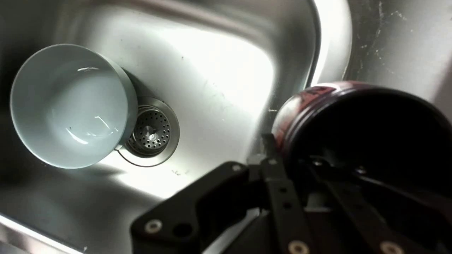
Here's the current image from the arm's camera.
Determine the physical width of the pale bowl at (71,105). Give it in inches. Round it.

7

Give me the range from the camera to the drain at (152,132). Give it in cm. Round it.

43

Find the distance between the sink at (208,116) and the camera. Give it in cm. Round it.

41

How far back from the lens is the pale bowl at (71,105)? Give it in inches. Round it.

17

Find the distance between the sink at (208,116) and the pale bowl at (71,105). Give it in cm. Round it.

23

